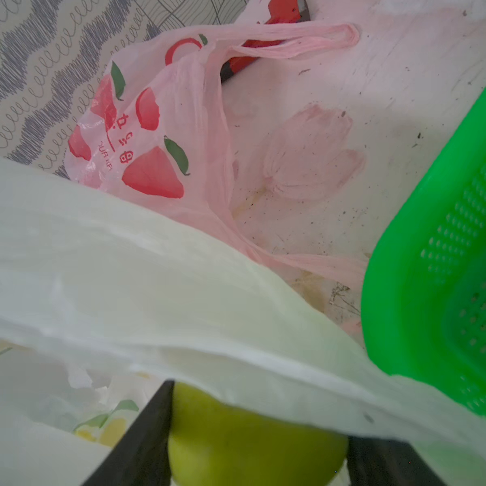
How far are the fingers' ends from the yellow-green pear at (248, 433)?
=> Close to 0.8 inches.
